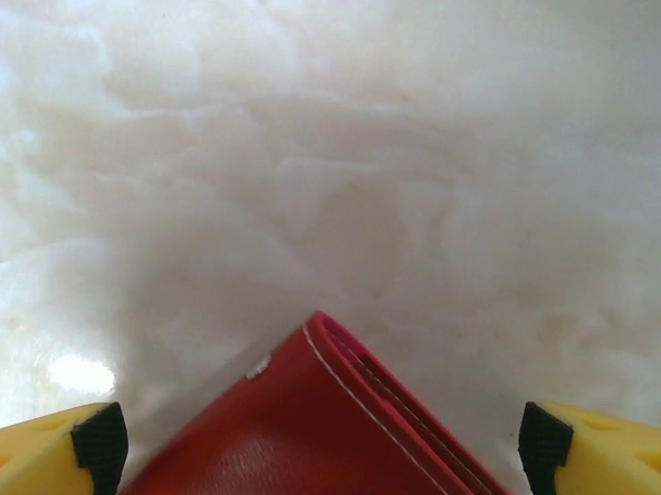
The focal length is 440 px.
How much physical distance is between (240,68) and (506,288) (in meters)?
0.073

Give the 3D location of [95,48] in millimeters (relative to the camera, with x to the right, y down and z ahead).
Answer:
(-49, -41, 90)

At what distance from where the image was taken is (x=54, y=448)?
0.071 meters

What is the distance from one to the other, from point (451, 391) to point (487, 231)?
1.46 inches

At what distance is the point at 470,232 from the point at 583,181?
0.083 feet

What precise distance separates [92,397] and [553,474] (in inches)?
3.97

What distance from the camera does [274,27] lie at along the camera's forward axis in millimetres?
89

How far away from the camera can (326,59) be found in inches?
3.53

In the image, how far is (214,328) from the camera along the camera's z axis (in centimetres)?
9.8

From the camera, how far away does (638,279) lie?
0.311 feet

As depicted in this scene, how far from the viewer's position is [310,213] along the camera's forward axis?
3.70 inches

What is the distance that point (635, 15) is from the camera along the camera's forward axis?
88 mm

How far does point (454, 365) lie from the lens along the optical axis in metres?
0.098

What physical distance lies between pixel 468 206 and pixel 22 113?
9.7cm

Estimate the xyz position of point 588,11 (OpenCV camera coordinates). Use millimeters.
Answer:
(51, -46, 88)

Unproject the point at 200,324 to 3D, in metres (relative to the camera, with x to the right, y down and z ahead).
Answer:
(-0.029, 0.017, 0.098)

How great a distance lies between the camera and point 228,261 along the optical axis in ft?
0.314

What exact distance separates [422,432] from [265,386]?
0.116 ft
